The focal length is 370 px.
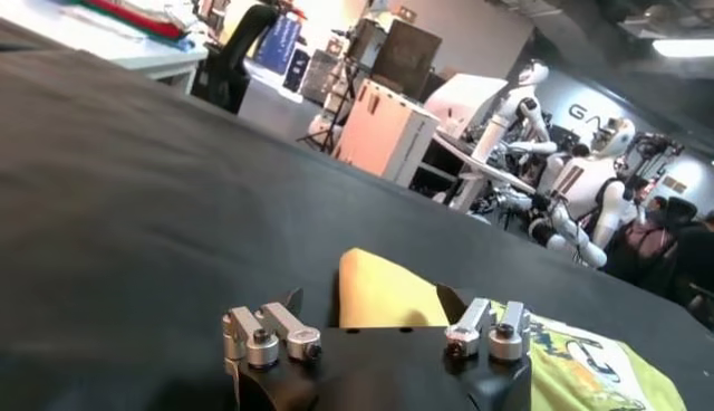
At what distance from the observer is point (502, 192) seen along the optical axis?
2318mm

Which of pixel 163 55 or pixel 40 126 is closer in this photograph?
pixel 40 126

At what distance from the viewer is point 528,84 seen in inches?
111.89

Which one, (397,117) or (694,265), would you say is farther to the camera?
(694,265)

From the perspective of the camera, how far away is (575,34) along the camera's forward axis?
6.541m

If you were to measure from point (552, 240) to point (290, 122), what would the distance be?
3.144 m

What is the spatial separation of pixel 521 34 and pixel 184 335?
25.502 feet

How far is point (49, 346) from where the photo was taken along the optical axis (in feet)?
0.489

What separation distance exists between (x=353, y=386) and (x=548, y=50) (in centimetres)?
794.2

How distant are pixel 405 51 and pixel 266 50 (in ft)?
18.340

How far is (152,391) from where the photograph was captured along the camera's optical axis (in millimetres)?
152

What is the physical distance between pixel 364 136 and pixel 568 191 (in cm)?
122.9

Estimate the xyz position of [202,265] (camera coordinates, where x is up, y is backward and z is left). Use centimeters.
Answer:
(-3.8, -23.4, 9.9)

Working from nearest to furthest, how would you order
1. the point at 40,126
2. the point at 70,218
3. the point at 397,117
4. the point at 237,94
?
the point at 70,218, the point at 40,126, the point at 397,117, the point at 237,94

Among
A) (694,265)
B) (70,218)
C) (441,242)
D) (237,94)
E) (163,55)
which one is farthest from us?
(694,265)

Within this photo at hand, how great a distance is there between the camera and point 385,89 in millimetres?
1521

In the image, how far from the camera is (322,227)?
0.357m

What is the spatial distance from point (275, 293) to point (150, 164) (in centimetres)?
17.1

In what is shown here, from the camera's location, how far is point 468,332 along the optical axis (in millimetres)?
163

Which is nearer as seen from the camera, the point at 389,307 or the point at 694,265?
the point at 389,307

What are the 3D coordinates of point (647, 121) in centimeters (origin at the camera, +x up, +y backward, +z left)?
(147.9, -631.0, -505.3)

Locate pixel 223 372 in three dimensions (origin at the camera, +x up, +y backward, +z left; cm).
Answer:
(-8.0, -17.5, 6.4)

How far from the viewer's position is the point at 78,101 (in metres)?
0.358
